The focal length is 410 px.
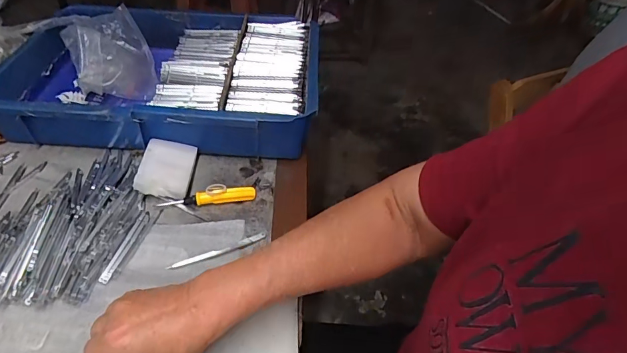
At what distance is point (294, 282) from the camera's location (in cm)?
32.6

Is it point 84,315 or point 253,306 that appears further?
point 84,315

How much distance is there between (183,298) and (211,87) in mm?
321

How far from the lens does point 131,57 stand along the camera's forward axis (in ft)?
1.90

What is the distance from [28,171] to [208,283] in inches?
12.71

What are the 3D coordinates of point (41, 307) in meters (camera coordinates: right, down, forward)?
(-0.250, 0.120, 0.349)

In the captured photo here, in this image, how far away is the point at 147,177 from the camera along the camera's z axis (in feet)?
1.46

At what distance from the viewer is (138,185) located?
0.45m

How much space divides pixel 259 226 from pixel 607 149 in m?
0.32

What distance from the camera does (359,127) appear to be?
1522mm

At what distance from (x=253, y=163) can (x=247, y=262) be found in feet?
0.69

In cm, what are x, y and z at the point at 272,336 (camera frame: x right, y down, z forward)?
(-3.8, 14.2, 36.0)

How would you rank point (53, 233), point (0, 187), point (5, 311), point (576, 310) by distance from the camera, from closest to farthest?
point (576, 310) < point (5, 311) < point (53, 233) < point (0, 187)

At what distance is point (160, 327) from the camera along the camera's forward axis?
0.947 feet

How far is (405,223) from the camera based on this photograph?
34.6 cm

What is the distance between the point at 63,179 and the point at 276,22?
39.1 centimetres

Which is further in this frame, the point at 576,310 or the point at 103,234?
the point at 103,234

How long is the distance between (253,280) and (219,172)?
0.22 metres

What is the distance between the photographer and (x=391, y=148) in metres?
1.51

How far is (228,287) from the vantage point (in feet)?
1.02

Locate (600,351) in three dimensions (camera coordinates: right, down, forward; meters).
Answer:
(0.118, 0.073, 0.184)

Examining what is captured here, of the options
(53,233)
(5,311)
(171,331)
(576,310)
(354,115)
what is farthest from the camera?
(354,115)

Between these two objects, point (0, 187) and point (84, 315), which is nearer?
point (84, 315)
